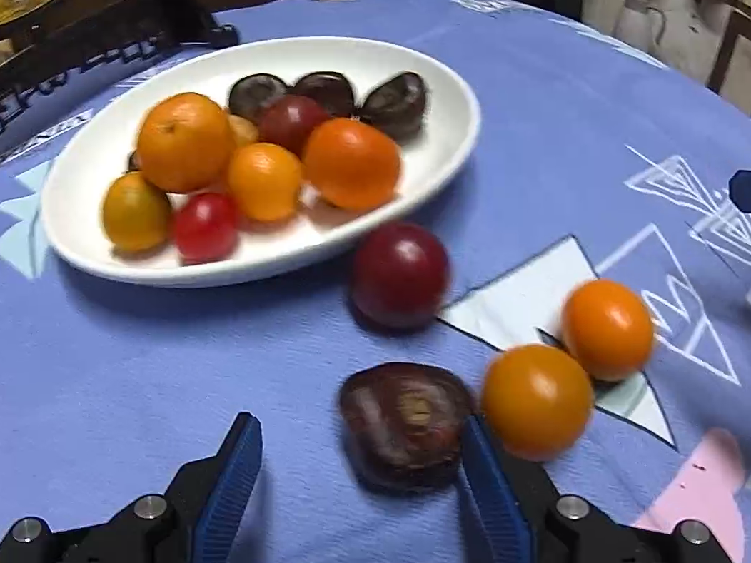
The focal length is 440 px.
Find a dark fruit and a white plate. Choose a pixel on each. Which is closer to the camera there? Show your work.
Dark fruit: pixel (405, 427), depth ≈ 12.3 cm
White plate: pixel (439, 80), depth ≈ 24.5 cm
Comparison: 12.3 < 24.5
Answer: dark fruit
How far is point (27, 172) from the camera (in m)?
0.281
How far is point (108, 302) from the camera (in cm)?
18.6
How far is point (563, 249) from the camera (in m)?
0.196
